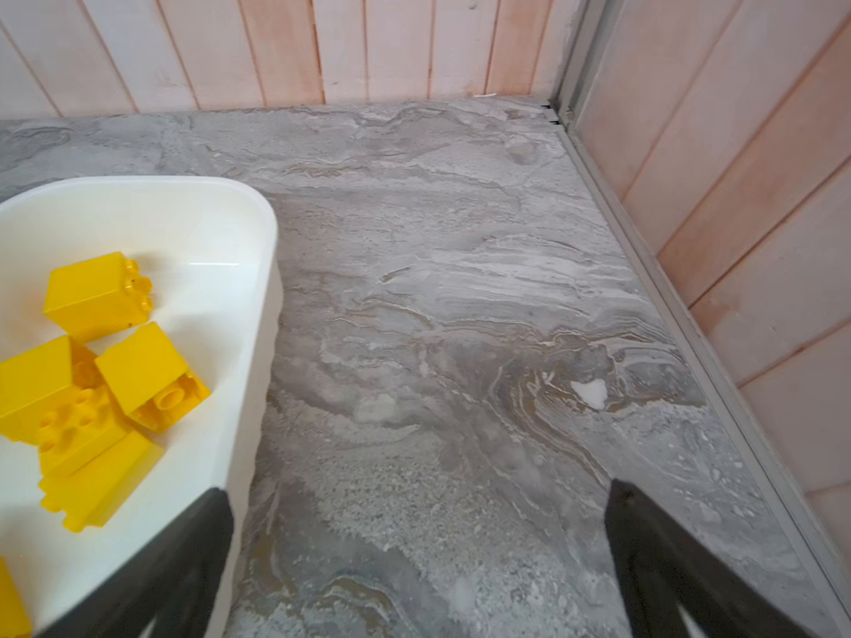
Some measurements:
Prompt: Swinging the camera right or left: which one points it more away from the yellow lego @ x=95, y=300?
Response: Right

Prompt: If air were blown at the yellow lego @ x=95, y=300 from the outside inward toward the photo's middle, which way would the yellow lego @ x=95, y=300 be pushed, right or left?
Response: Right

